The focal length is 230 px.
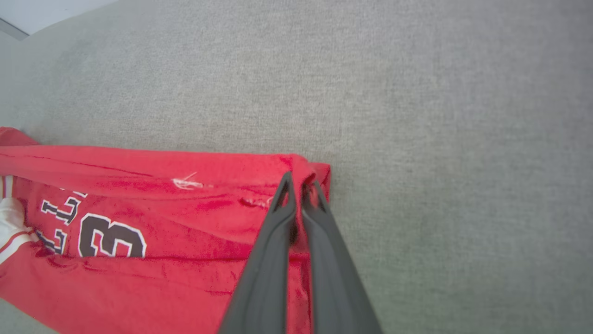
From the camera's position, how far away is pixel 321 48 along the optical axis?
19.0 cm

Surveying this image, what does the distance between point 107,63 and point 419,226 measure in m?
0.374

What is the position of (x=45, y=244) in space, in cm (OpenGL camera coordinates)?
(-25.8, -8.4, -21.7)

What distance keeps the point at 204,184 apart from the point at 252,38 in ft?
0.480

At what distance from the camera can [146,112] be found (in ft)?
0.725

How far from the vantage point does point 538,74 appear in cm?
14.3

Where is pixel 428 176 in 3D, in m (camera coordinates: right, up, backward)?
(0.084, -0.008, -0.141)

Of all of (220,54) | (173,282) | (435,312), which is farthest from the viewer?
(220,54)

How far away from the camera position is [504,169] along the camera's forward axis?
0.435ft

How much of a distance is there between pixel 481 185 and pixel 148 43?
34.8 cm

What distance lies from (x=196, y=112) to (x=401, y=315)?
0.704 ft

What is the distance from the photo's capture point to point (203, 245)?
0.546 ft

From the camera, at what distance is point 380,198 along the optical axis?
0.145 meters

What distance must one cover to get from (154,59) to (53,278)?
236 millimetres

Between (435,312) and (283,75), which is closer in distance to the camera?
(435,312)

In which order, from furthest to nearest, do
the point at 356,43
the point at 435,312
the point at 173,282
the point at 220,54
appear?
the point at 220,54
the point at 356,43
the point at 173,282
the point at 435,312

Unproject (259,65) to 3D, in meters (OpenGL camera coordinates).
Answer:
(-0.032, 0.087, -0.201)

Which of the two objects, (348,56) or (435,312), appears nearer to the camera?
(435,312)

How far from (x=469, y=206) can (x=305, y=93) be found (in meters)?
0.134

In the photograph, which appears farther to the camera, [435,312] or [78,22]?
[78,22]

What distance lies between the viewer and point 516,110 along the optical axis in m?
0.140

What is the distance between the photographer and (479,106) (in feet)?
0.478

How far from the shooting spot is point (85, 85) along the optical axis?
27.0cm
